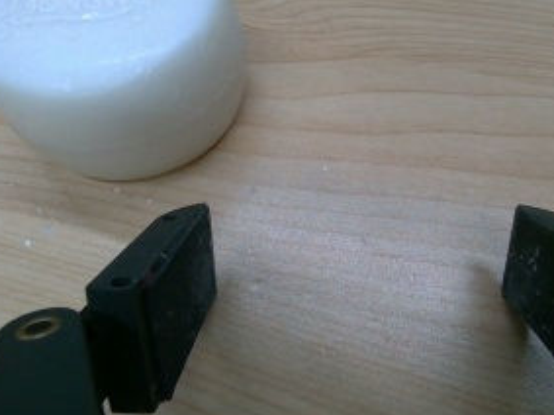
<question>At what distance from the camera does pixel <394, 169> appear? Spell it out.</question>
<answer>twelve centimetres</answer>
<question>How far does the camera sit from pixel <339, 357>? Spell it out.</question>
<answer>ten centimetres</answer>
<question>If I'm looking through this camera, how far away is the tub @ <104, 71>? Spell it out.</question>
<answer>ten centimetres</answer>
<question>If I drew a straight line from pixel <339, 357> to pixel <85, 282>, how long would it be? Spell it out.</question>
<answer>seven centimetres</answer>
